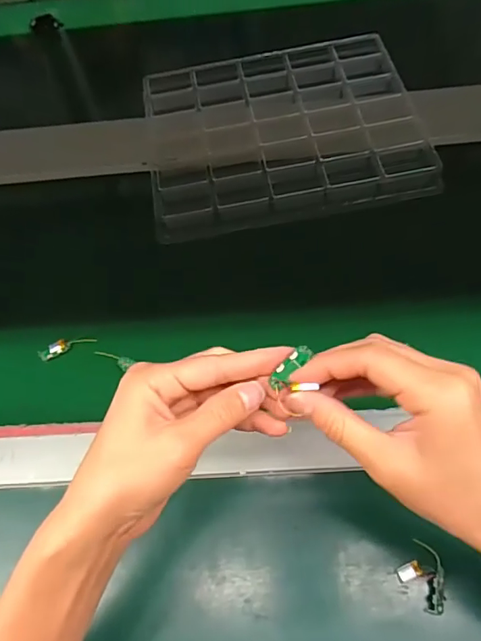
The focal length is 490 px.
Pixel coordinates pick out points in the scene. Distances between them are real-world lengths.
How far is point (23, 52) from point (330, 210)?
0.654m

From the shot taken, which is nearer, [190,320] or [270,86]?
[270,86]

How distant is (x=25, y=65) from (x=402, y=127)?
669 mm

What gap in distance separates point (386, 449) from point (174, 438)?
104 millimetres

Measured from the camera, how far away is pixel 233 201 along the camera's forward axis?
0.503 metres

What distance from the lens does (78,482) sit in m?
0.243

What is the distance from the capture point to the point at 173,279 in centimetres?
76.5

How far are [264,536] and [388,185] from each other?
1.186 feet

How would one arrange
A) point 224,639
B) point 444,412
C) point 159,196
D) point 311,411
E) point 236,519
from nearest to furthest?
point 444,412, point 311,411, point 224,639, point 236,519, point 159,196

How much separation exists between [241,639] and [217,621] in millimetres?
20

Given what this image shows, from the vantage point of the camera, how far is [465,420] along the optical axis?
0.729 ft

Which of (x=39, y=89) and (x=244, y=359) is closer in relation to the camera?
(x=244, y=359)

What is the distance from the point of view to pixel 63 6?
759 millimetres

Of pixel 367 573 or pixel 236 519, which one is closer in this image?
pixel 367 573

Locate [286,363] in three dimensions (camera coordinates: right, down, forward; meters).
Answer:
(0.026, 0.024, 0.268)

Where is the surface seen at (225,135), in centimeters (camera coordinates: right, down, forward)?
(-1.6, -20.2, 52.8)

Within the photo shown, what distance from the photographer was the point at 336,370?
250 millimetres

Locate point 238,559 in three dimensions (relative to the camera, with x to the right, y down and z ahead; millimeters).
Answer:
(-2, 180, 366)

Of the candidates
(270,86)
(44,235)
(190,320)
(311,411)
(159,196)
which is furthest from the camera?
(190,320)

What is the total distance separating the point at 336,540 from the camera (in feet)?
1.171

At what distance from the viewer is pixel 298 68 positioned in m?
0.581

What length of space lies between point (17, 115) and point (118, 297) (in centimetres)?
42.0

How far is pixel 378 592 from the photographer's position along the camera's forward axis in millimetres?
339
